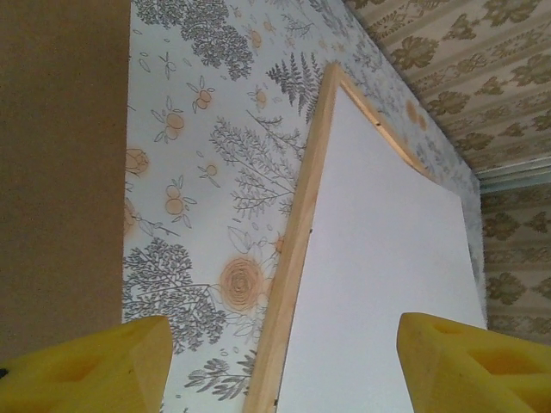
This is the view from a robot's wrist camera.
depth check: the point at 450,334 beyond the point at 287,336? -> nope
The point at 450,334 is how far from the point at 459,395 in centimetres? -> In the real scene, the point at 459,395 and the point at 450,334 are separated by 1.5 cm, point to point.
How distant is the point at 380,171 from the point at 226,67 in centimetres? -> Going straight from the point at 226,67 to the point at 380,171 covers 24.3 cm.
